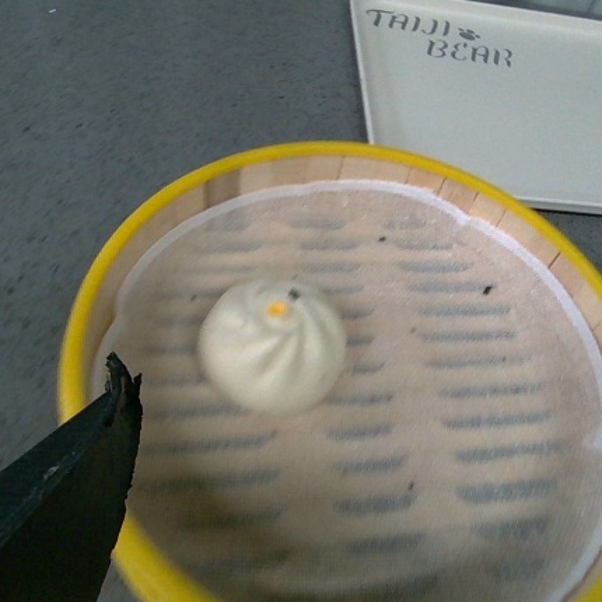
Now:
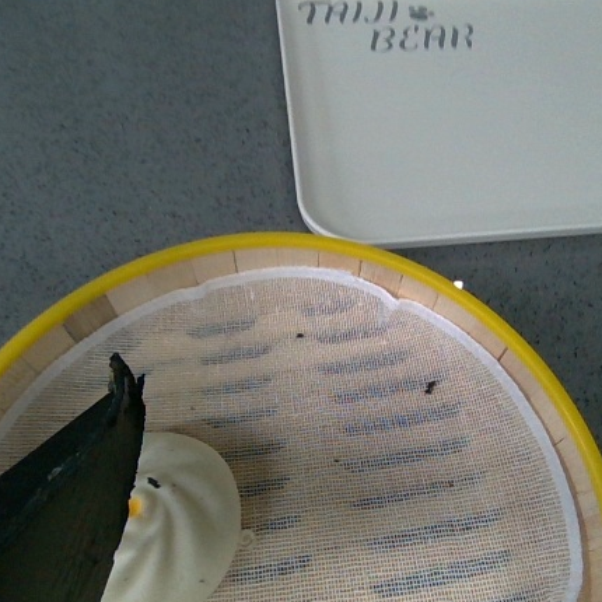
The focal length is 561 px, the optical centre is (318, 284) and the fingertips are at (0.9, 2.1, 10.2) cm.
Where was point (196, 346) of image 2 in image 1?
[296, 234]
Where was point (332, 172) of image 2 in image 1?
[397, 139]
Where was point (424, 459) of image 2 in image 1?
[483, 340]
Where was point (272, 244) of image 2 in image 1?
[375, 155]
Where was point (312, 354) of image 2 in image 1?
[392, 254]
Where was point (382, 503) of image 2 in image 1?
[450, 365]
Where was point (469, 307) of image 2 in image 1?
[531, 220]
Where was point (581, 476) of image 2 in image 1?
out of view
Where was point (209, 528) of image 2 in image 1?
[329, 342]
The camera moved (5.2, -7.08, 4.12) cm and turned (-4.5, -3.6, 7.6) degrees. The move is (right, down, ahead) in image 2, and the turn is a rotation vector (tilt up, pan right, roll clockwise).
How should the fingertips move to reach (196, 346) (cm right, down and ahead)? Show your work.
Match in image 1: (296, 234)
Lens distortion: small
Without the rotation = (296, 234) rotated by (4.5, 3.6, -7.6) degrees = (322, 190)
Parallax in y = 190 - 346 = -156 px
Pixels from centre = 190 - 284 = -94 px
Depth = (focal length * move down - pixels from centre * move ahead) / parallax = (561 * (-7.08) - (-94) * 4.12) / (-156) = (-3971.88 - (-387.28)) / (-156) = -3584.6 / (-156) = 23.0 cm
Right of the camera = (x - centre x) * depth / focal length = (196 - 318) * 23.0 / 561 = -5.0 cm
Down from the camera = (y - centre y) * depth / focal length = (346 - 284) * 23.0 / 561 = 2.5 cm
From the fingertips = (right, down, depth) - fingertips = (-5.0, 2.5, 23.0) - (0.9, 2.1, 10.2) = (-5.9, 0.4, 12.8) cm
Would closing now pinch that exact spot? no
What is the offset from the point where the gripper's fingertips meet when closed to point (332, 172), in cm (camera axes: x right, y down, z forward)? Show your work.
Match in image 1: (397, 139)
Lens distortion: small
Without the rotation = (397, 139) rotated by (4.5, 3.6, -7.6) degrees = (412, 77)
Parallax in y = 77 - 172 = -95 px
Pixels from centre = 77 - 284 = -207 px
Depth = (focal length * move down - pixels from centre * move ahead) / parallax = (561 * (-7.08) - (-207) * 4.12) / (-95) = (-3971.88 - (-852.84)) / (-95) = -3119.04 / (-95) = 32.8 cm
Right of the camera = (x - centre x) * depth / focal length = (332 - 318) * 32.8 / 561 = 0.8 cm
Down from the camera = (y - centre y) * depth / focal length = (172 - 284) * 32.8 / 561 = -6.5 cm
From the fingertips = (right, down, depth) - fingertips = (0.8, -6.5, 32.8) - (0.9, 2.1, 10.2) = (-0.1, -8.6, 22.6) cm
Would closing now pinch that exact spot? no
